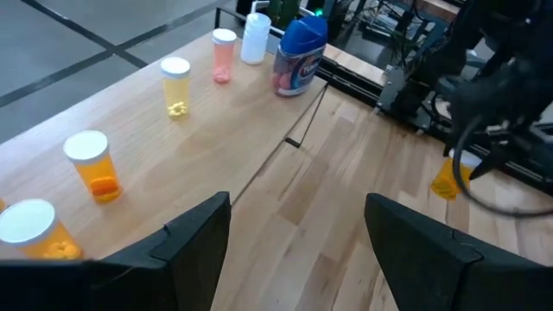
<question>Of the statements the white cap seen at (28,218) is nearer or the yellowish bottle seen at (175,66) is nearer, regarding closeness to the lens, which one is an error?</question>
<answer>the yellowish bottle is nearer</answer>
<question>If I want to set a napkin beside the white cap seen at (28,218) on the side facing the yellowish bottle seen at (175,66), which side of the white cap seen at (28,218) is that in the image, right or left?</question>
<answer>right</answer>
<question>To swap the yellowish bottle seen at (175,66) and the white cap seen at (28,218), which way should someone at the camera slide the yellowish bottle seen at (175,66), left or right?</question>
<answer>left</answer>
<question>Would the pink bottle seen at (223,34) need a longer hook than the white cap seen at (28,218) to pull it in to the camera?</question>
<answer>yes</answer>
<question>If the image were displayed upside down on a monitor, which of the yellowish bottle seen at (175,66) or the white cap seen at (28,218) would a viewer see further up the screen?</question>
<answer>the white cap</answer>
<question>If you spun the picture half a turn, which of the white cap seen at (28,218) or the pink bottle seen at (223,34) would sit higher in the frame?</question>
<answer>the white cap</answer>
